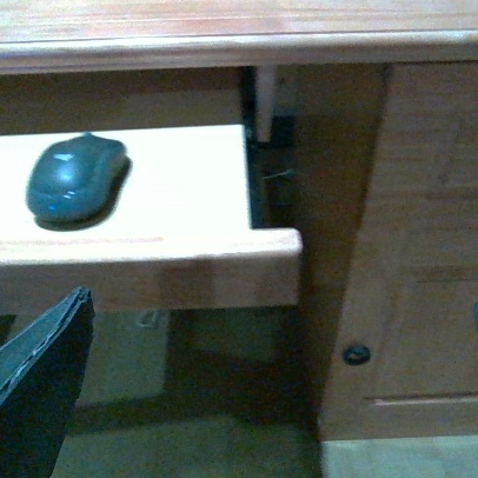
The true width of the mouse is 2.1 inches.
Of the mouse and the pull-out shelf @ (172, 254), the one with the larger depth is the mouse.
